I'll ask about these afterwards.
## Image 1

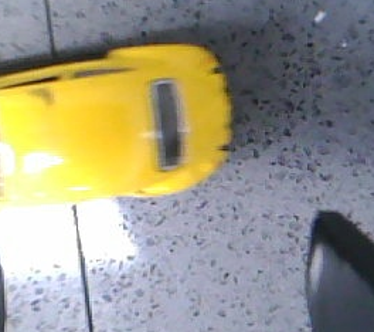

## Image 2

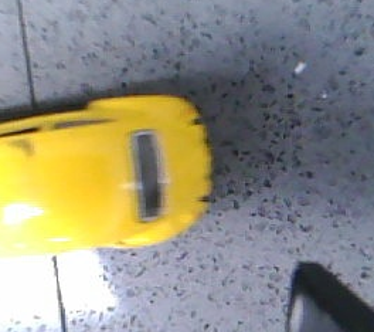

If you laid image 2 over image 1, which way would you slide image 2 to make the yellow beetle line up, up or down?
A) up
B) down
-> A) up
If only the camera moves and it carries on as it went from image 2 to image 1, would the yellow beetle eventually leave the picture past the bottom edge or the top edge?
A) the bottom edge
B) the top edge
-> B) the top edge
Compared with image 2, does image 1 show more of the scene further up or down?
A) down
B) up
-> A) down
